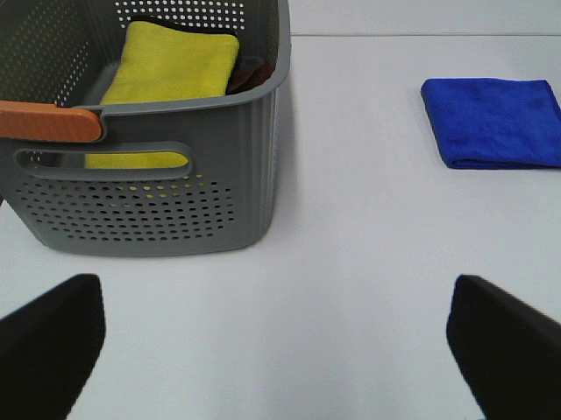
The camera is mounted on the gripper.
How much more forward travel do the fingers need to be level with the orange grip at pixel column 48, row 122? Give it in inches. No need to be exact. About 6 in, forward only.
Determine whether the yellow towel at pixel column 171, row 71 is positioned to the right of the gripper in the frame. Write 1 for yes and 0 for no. 0
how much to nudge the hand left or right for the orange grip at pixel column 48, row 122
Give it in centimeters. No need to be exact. 13 cm left, more or less.
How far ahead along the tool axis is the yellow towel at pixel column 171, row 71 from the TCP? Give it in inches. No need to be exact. Close to 17 in.
